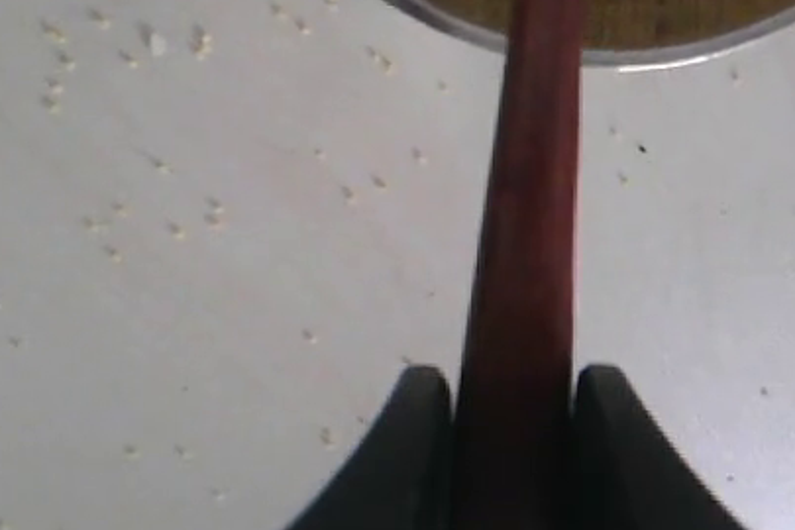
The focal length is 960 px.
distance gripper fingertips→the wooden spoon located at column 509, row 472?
1.6 cm.
